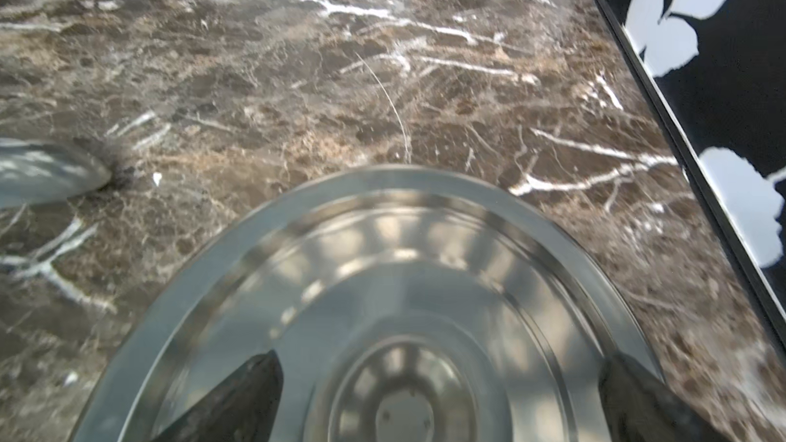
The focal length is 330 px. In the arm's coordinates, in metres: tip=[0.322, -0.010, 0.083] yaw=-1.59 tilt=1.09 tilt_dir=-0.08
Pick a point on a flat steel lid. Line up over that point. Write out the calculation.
Flat steel lid: at (378, 265)
Spot straight below the gripper: (423, 387)
Gap right in the picture: about -0.025 m
Gap up in the picture: about 0.054 m
Picture right, in the arm's axes = (cos(yaw), sin(yaw)) = (cos(-1.59), sin(-1.59)) = (-0.019, -1.000)
Picture up, in the arm's axes = (-sin(yaw), cos(yaw)) = (1.000, -0.019)
Move = gap right * picture right + gap up * picture up = -0.025 * (-0.019, -1.000) + 0.054 * (1.000, -0.019) = (0.054, 0.024) m
New position = tip + move = (0.322, -0.010) + (0.054, 0.024) = (0.376, 0.014) m
Length of the move = sqrt(0.054^2 + 0.024^2) = 0.059 m
Already lined up (within 0.02 m)? 0.059 >= 0.02, so no
